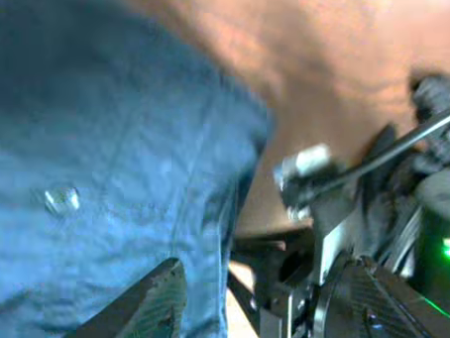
Q1. Is the claw currently positioned left of the navy garment at [98, 114]? Return a boolean.
A1. false

Q2. What's the sideways direction that gets the gripper clear of the grey button?
A2. right

Q3. To drag the grey button across to the navy garment at [98, 114], does it go up or down in the image?
A3. up

